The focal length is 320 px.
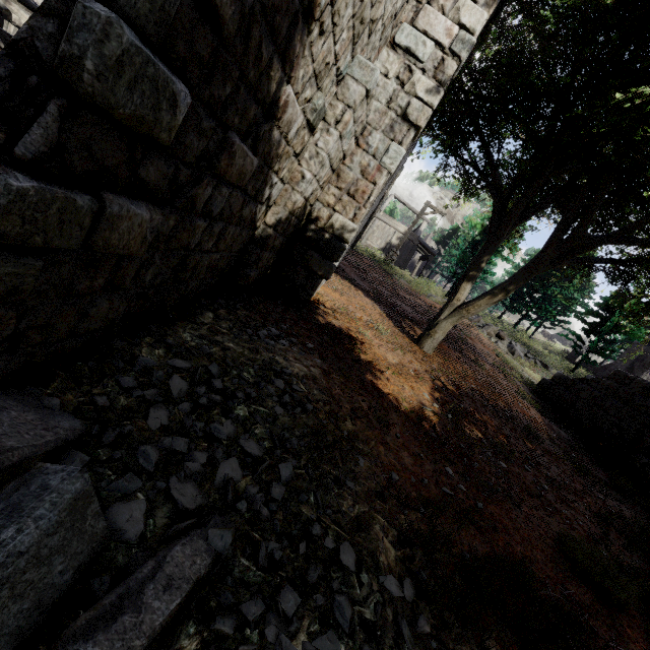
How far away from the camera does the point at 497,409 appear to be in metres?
7.39

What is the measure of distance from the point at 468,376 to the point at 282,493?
23.5 ft

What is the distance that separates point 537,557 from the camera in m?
3.70

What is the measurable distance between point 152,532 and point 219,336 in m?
2.47

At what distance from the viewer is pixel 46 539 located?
1400 millimetres

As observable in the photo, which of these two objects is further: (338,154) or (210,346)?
(338,154)

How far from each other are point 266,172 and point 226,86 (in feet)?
5.09

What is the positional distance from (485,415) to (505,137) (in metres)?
6.28

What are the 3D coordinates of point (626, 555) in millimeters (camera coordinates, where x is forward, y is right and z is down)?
(4723, 4376, 3343)

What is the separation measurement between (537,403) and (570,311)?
26.6 metres

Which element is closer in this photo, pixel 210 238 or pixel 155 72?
pixel 155 72

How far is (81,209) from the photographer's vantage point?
187 cm

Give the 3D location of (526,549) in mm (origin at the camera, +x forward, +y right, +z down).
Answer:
(3713, 2303, 2570)

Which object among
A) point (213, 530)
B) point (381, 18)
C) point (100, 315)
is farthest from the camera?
point (381, 18)

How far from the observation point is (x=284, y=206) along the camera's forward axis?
17.0ft

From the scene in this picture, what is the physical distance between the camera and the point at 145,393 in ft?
8.94

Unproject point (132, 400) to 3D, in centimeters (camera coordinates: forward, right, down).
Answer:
(266, -157, 62)

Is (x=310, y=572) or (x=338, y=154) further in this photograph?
(x=338, y=154)

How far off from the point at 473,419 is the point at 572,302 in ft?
105

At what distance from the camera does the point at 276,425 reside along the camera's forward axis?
3.33 m

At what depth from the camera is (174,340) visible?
3578 mm

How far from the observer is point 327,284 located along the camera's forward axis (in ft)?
30.9

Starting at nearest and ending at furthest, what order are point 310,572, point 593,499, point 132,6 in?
point 132,6 < point 310,572 < point 593,499
